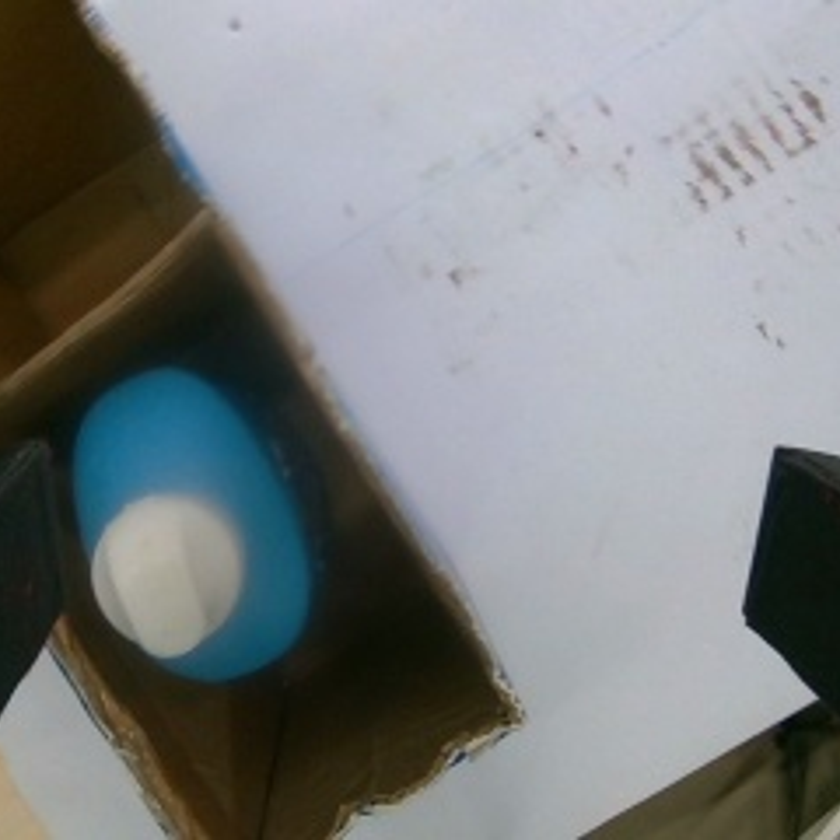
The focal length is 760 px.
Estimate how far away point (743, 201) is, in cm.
35.0
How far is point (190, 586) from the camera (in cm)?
15.3
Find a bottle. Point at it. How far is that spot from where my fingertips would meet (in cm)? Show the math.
Where the fingertips would meet: pixel (390, 472), depth ≈ 11.4 cm
Bottle: pixel (187, 523), depth ≈ 15.7 cm
Forward = object depth - fingertip depth = 15.7 - 11.4 = 4.3 cm
Right of the fingertips ≈ -3.8 cm
Down from the fingertips ≈ 1.3 cm
Distance = √(forward² + right² + down²) = √(4.3² + (-3.8)² + 1.3²) = 5.9 cm
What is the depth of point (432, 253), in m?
0.354
